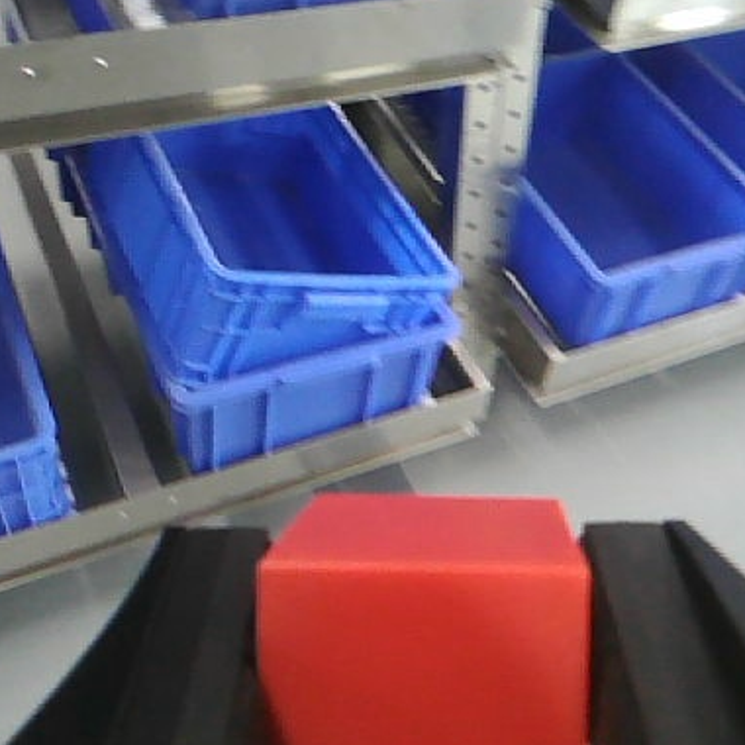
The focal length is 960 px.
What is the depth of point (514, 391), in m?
1.618
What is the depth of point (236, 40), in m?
0.841
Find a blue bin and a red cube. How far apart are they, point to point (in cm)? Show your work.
Blue bin: at (642, 230), depth ≈ 155.4 cm
Red cube: at (428, 622), depth ≈ 10.2 cm
Offset in the image plane ≈ 39.8 cm
Depth offset = 155.4 − 10.2 = 145.2 cm
Distance = √(offset in the image plane² + depth offset²) = √(39.8² + 145.2²) = 150.6 cm
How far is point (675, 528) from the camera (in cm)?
11.7
